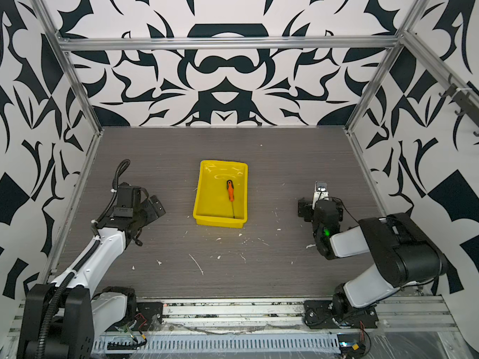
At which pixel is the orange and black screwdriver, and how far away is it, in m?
(229, 185), 1.009 m
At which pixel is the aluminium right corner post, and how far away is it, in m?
(387, 61), 0.996 m
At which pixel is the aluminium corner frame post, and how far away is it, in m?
(79, 90), 1.094 m
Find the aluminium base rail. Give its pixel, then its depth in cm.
(404, 314), 76.6 cm
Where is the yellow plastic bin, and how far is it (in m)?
(212, 207), 0.989 m
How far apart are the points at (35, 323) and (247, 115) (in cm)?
103.0
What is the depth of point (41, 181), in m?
0.89
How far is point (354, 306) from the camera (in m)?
0.63
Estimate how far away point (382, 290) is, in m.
0.54
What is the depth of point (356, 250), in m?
0.61
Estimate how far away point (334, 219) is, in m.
0.73
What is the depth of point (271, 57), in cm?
102.3
